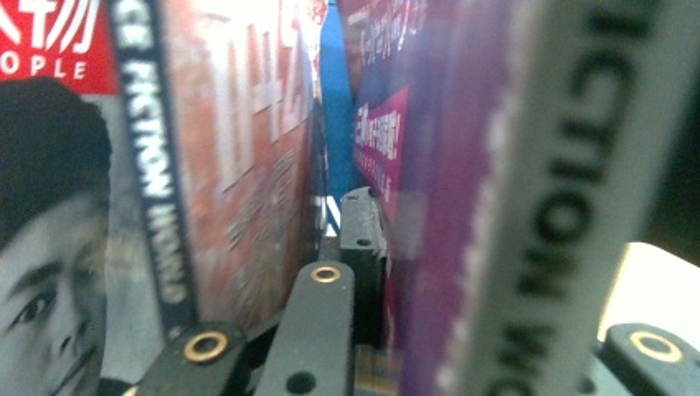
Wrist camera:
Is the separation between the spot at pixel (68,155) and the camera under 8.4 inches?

Yep.

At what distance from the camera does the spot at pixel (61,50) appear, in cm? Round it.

About 12 centimeters.

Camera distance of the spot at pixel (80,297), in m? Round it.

Maybe 0.15 meters.

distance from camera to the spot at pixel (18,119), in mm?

Its depth is about 110 millimeters.

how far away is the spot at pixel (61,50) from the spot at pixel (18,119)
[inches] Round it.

roughly 1 inch

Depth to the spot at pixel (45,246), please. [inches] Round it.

5 inches, roughly.

